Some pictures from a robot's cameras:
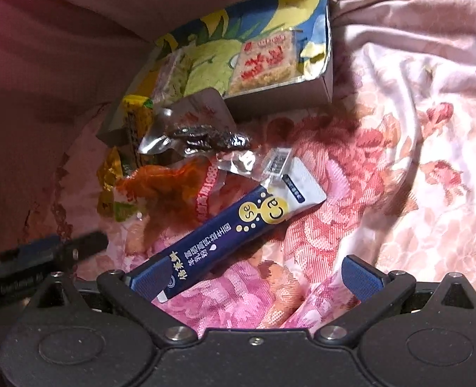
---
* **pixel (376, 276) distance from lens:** 4 inches
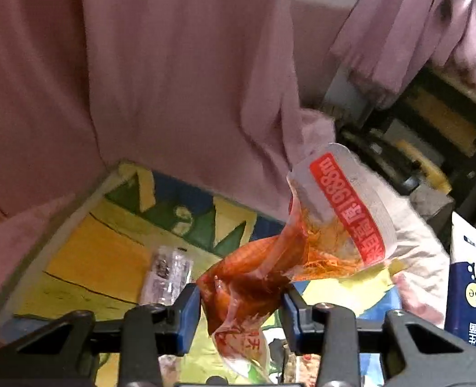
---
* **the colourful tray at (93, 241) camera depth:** 12 inches
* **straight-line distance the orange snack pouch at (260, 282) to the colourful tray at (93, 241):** 9 inches
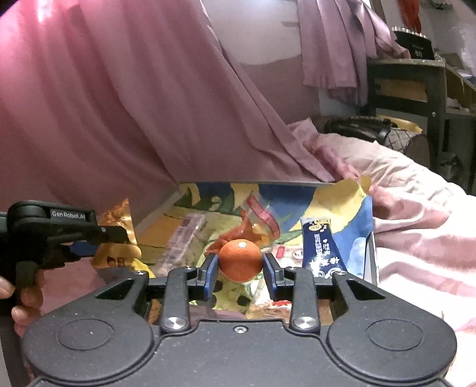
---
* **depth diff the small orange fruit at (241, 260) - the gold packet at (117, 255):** -3 inches
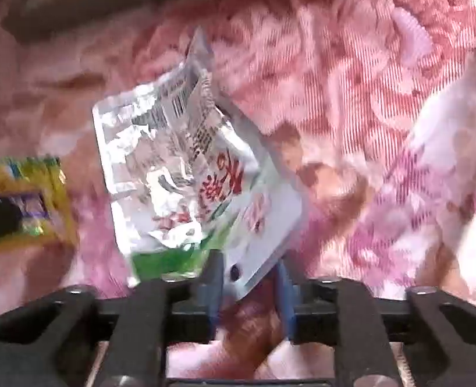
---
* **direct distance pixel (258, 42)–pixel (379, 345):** 8 inches
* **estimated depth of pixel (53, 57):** 13 inches
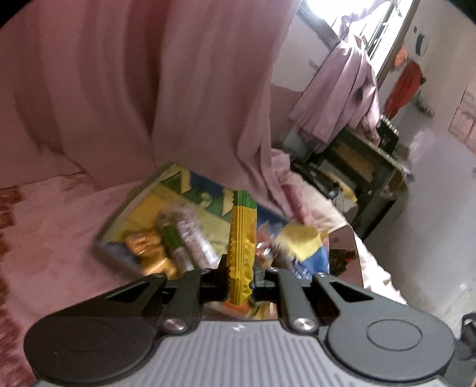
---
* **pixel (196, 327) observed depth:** 2 inches
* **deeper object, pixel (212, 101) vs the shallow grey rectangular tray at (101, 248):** pixel (212, 101)
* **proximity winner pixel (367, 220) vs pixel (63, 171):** pixel (63, 171)
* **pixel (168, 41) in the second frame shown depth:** 16 inches
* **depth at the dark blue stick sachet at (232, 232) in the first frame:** 9 inches
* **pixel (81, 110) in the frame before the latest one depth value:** 11 inches
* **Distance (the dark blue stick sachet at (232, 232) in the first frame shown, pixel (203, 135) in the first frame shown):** 4 inches
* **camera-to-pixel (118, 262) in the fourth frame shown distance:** 9 inches
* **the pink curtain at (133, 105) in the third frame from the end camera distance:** 16 inches
